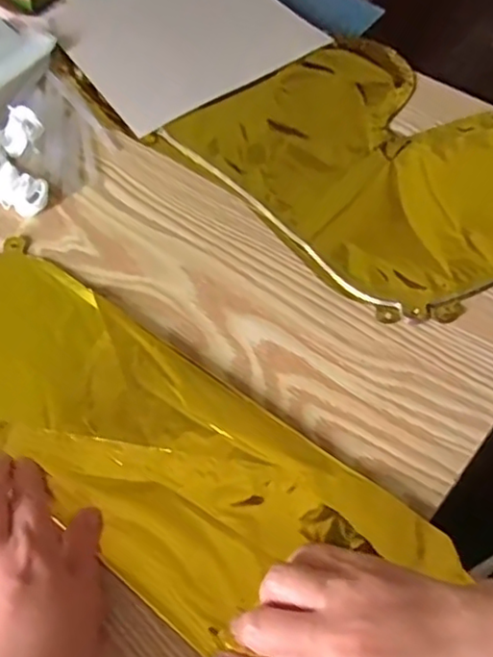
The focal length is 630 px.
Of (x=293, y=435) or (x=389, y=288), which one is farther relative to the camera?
(x=389, y=288)

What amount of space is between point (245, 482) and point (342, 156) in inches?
10.38

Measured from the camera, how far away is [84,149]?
50.3cm

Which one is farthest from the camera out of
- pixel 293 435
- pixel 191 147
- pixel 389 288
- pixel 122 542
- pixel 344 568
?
pixel 191 147

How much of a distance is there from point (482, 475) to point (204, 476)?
0.423m

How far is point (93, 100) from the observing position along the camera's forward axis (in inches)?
21.07

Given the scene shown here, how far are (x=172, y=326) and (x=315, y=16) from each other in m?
0.395

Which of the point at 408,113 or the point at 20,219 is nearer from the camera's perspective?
the point at 20,219

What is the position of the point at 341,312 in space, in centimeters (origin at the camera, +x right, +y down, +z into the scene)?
(6.2, -0.8, 43.3)

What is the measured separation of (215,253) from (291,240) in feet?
0.179

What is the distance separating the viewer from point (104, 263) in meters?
0.445

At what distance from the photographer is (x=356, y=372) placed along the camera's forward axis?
409 millimetres

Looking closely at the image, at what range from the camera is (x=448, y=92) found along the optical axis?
551 mm

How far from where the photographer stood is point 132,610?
0.320 m

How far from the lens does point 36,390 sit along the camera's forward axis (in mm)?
385

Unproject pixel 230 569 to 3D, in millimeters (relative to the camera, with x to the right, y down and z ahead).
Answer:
(-9, 133, 334)

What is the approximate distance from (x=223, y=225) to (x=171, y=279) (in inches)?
2.39

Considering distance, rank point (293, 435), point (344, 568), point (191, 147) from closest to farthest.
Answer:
point (344, 568)
point (293, 435)
point (191, 147)

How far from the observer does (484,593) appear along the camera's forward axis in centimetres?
27.9

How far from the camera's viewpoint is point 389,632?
26.2cm

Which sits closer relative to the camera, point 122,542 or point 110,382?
point 122,542

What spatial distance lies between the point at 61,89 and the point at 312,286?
0.903ft

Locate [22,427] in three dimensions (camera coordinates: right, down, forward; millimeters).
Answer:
(-137, 61, 371)
